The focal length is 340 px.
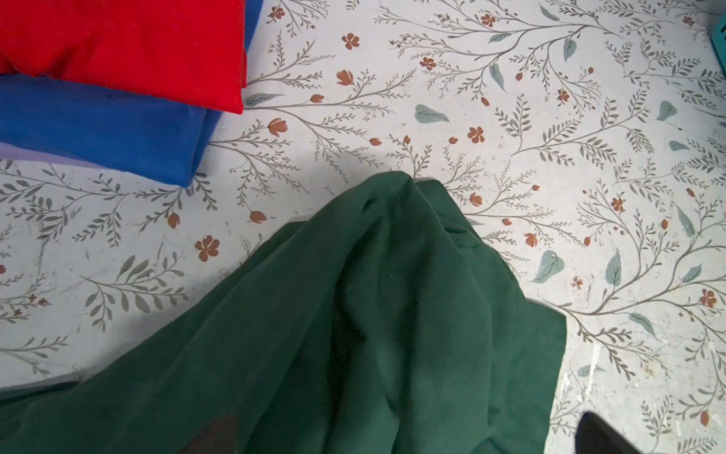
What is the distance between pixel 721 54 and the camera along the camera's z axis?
34.9 cm

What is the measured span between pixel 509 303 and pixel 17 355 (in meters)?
0.310

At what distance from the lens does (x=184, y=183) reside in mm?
242

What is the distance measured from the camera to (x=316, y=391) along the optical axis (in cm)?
16.6

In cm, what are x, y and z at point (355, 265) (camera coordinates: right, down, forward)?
(-0.3, 2.1, 19.8)

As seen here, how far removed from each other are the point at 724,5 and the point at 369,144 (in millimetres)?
492

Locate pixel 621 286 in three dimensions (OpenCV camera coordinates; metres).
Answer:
(0.217, 0.047, 0.262)

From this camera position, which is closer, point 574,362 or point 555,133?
point 574,362

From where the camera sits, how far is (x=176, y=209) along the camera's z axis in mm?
268

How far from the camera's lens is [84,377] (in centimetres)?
23.0

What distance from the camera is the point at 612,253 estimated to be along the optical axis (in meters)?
0.272

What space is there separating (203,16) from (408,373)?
259mm

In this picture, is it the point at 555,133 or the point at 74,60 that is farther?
the point at 555,133

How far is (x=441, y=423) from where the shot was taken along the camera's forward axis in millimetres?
180

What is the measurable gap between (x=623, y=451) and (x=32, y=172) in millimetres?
361

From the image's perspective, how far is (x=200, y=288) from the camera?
25.1 centimetres

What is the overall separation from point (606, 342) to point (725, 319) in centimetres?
11.9

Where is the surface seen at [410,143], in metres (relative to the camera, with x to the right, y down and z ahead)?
(0.043, -0.067, 0.296)

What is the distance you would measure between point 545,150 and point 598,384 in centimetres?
19.0

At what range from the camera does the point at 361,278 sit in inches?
7.65

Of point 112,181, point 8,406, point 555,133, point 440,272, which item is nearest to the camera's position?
point 440,272

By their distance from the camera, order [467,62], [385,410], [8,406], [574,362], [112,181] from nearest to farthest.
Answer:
1. [385,410]
2. [8,406]
3. [574,362]
4. [112,181]
5. [467,62]

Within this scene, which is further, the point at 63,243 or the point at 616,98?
the point at 616,98
